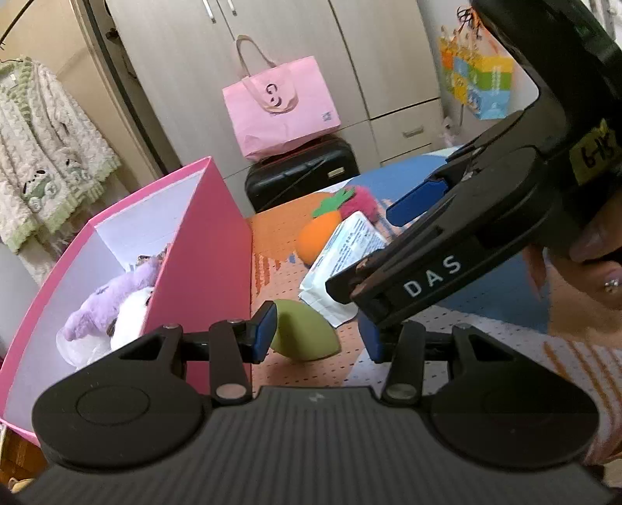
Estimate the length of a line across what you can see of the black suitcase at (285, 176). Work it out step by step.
Actual size ≈ 34.6 cm
Endpoints: (245, 192), (352, 151)
Size in pixels = √((352 − 245)² + (192 − 151)²) = 115 px
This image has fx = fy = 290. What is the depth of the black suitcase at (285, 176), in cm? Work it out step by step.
Depth = focal length × actual size / size in pixels = 290 × 34.6 / 115 = 87.3 cm
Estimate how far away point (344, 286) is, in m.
0.160
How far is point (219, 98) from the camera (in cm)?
86.0
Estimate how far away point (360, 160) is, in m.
1.108
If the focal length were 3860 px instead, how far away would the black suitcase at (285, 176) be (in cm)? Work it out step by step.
Depth = focal length × actual size / size in pixels = 3860 × 34.6 / 115 = 1161.4 cm
